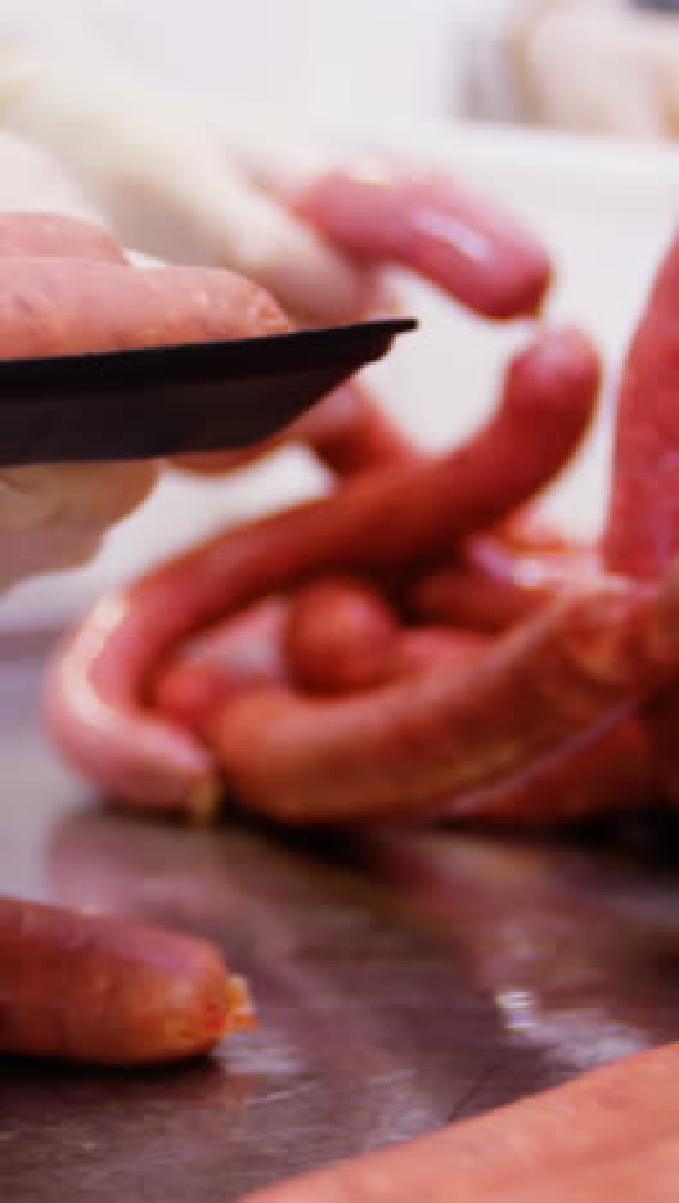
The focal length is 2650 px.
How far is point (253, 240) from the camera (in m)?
0.532
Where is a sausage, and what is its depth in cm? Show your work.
Location: (291, 556)
Edge pixels: (60, 741), (595, 366)
Span in pixels = sqrt((595 - 60)^2 + (741 - 366)^2) = 653 px
Actual span: about 15.0 cm
Distance from the camera = focal length * actual span / span in pixels = 2650 * 15.0 / 653 = 60.9 cm
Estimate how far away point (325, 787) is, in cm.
56.6
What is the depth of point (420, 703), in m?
0.532
